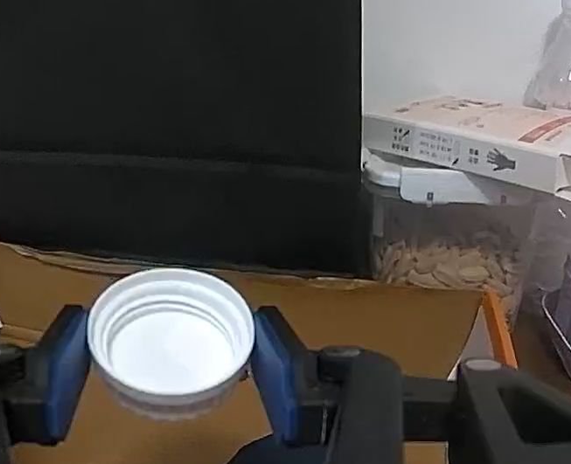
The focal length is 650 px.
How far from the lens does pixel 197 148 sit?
0.365 metres

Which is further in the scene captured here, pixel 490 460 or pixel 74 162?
pixel 74 162

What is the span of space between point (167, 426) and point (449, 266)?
0.190 meters

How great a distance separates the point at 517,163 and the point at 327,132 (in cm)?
10.4

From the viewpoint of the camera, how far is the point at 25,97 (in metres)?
0.369

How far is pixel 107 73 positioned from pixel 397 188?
0.584ft

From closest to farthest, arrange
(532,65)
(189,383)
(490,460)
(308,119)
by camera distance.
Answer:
(490,460) → (189,383) → (308,119) → (532,65)

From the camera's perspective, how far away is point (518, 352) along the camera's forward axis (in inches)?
16.22

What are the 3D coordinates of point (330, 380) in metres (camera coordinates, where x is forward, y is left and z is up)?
(0.108, -0.008, -0.025)

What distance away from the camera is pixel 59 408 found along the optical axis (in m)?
0.095

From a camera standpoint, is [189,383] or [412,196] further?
[412,196]

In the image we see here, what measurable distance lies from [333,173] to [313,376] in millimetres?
256

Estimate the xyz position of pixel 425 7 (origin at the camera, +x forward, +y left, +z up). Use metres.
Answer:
(0.430, -0.102, 0.153)

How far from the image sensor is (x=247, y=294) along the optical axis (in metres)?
0.369

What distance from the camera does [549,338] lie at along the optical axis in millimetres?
417

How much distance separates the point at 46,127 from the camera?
0.374 metres

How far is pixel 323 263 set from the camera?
379mm

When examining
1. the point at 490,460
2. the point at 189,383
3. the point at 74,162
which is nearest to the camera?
the point at 490,460

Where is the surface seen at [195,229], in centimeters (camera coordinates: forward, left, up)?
(38.2, 5.3, 0.1)

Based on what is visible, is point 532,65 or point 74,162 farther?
point 532,65

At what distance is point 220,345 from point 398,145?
26.9 cm

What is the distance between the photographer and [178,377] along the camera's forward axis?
12.2 cm
